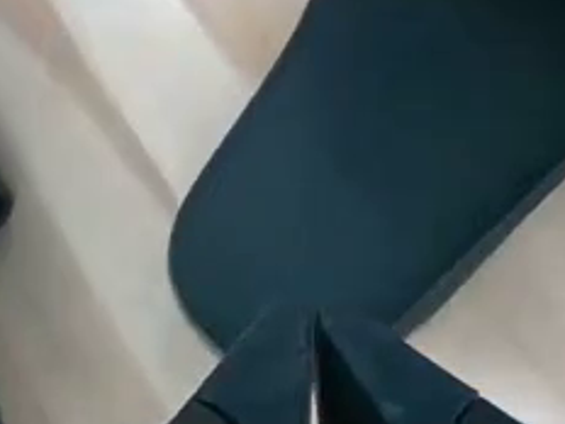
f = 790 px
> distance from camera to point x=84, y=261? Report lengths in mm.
It's 290mm away.
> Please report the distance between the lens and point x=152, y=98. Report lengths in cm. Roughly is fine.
28cm, roughly.
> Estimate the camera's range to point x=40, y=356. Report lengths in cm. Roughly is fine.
Point x=40, y=356 sits about 30cm away.
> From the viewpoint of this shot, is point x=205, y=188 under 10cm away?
nope
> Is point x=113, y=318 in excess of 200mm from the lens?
yep
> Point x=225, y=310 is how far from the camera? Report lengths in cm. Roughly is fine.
Maybe 23cm.
